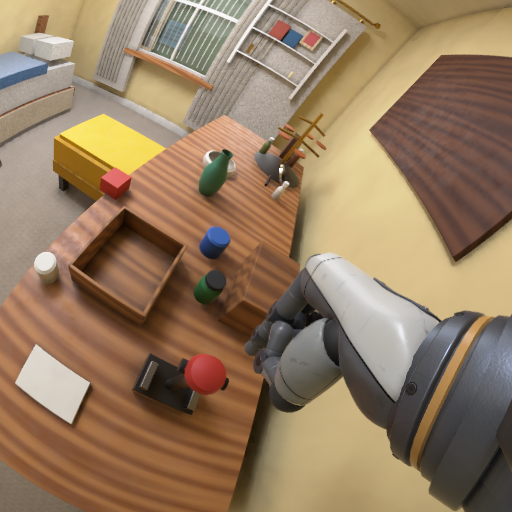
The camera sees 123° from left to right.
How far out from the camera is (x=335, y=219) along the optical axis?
1.004 meters

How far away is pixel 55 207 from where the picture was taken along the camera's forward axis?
125.8cm

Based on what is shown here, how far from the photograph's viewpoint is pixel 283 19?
1350 millimetres

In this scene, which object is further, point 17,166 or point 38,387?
point 17,166

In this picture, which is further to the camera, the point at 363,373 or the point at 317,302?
the point at 317,302

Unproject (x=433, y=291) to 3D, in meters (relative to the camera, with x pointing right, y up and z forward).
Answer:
(0.372, -0.074, 0.399)

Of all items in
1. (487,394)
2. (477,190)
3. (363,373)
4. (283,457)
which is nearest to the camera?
(487,394)

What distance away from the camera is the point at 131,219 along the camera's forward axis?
21.78 inches

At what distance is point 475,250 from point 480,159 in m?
0.252

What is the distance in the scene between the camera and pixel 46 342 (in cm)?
32.9

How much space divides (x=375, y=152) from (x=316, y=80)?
4.473 feet

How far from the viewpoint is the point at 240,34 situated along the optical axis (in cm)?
151.8

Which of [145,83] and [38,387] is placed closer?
[38,387]

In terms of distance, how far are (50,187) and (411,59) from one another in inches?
112.44

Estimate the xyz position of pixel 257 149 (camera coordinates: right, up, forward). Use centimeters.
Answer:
(0.9, 61.6, 128.3)

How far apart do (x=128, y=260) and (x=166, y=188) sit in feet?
1.039

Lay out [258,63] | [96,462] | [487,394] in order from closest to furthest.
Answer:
[487,394]
[96,462]
[258,63]

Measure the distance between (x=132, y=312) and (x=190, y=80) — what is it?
2.452m

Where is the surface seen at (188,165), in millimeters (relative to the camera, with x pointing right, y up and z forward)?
(-267, 358, 870)

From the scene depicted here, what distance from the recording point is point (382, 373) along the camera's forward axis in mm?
61

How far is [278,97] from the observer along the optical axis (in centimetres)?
193.0

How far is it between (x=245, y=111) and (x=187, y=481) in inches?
103.11

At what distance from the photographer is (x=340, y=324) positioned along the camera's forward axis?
0.286 ft
